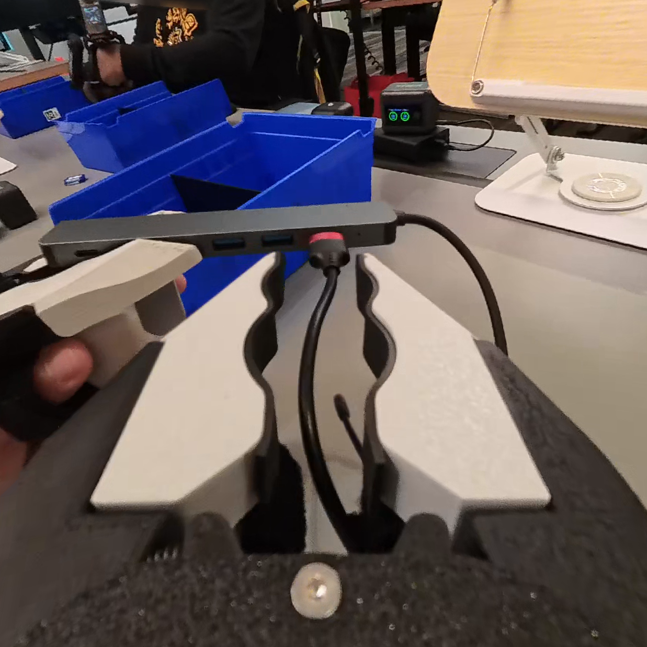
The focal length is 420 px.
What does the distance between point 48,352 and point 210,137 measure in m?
0.447

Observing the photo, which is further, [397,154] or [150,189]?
[397,154]

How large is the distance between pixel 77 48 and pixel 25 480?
124.5cm

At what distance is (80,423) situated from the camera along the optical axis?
0.251 ft

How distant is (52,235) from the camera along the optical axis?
162mm

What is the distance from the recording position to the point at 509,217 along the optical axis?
1.454 feet

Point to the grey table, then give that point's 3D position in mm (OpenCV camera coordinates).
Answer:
[637,369], at (210, 28, 282)

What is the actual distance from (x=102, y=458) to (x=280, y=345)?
28.7 centimetres

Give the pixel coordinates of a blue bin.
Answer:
(290, 162)

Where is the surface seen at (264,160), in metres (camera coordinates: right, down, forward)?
(-0.082, -0.233, 0.577)

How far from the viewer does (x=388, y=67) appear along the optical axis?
113.06 inches

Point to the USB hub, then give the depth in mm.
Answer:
(225, 227), 160 mm

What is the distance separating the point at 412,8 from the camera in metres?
2.379

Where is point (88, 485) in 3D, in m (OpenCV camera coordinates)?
(-0.036, 0.024, 0.067)

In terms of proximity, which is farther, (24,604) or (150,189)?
(150,189)

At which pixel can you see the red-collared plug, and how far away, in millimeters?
(327,245), 151 millimeters

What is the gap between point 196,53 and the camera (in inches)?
40.94

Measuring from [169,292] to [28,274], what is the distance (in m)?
0.059

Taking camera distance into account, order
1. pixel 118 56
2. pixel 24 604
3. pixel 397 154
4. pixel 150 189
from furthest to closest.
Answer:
pixel 118 56, pixel 397 154, pixel 150 189, pixel 24 604

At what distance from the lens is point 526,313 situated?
0.336 meters

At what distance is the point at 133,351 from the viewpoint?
16.5 cm
